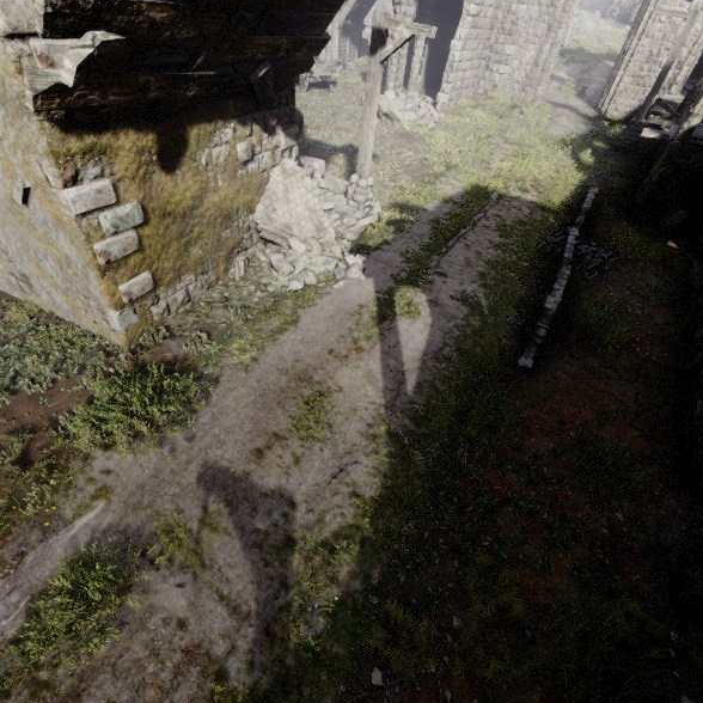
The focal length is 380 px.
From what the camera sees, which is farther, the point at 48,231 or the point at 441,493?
the point at 48,231

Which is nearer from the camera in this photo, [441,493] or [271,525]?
[271,525]

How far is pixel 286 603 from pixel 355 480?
5.96 ft

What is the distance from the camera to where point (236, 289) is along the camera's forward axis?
359 inches

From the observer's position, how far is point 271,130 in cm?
892

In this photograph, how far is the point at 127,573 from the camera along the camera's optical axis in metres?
4.85

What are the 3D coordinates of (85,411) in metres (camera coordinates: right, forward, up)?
(-4.46, 6.59, -1.02)

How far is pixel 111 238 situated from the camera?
21.0ft

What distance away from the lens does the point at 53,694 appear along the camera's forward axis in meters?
4.06

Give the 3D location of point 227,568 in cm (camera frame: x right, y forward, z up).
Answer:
(-157, 494, -277)

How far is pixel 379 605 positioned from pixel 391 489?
1499mm

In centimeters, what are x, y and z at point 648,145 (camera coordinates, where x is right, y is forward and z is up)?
(1413, 1773, 979)

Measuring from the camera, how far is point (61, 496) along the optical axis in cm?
546

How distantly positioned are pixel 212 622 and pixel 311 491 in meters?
1.90

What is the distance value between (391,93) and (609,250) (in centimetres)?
1387

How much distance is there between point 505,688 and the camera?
13.6ft

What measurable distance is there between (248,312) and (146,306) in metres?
1.97

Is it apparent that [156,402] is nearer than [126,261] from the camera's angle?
Yes

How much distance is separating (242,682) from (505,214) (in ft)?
42.5

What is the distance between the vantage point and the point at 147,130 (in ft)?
20.6

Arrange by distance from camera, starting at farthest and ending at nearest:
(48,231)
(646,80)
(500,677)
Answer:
(646,80) → (48,231) → (500,677)

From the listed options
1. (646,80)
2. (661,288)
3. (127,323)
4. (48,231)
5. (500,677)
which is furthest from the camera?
(646,80)

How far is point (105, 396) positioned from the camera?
6.64 metres
